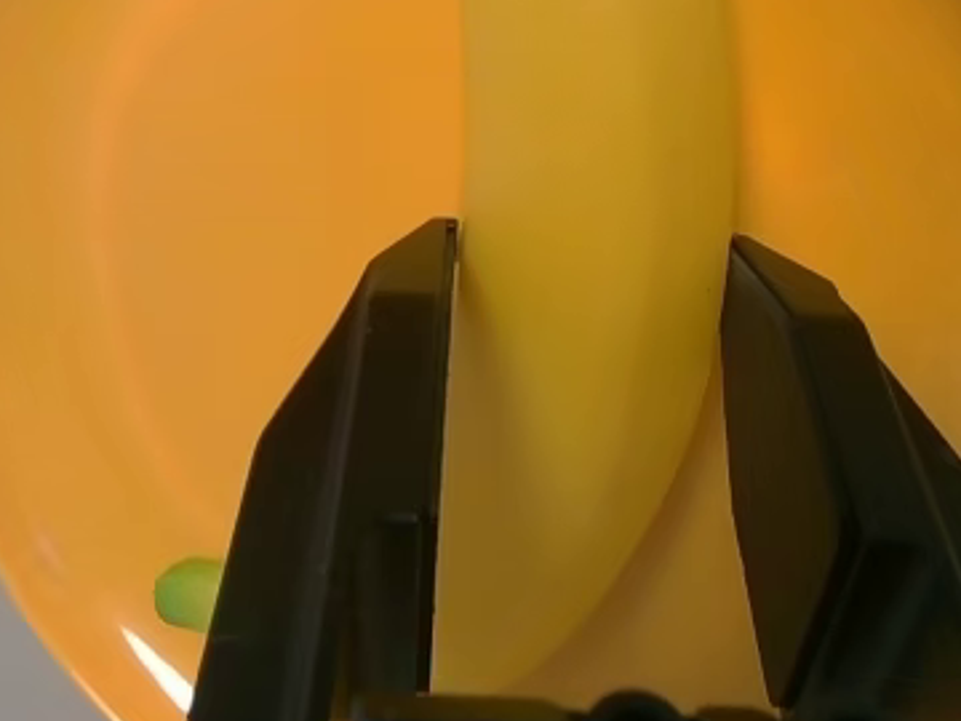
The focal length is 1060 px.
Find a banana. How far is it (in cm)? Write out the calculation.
Pixel: (583, 76)
Endpoints: (464, 157), (741, 164)
Span in pixels = √((741 - 464)² + (164 - 157)²) = 277 px
True span ≈ 3.1 cm
Depth = focal length × true span / span in pixels = 1060 × 3.1 / 277 = 11.9 cm
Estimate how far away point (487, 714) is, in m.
0.060
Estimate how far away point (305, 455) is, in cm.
8.6
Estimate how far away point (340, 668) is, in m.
0.072
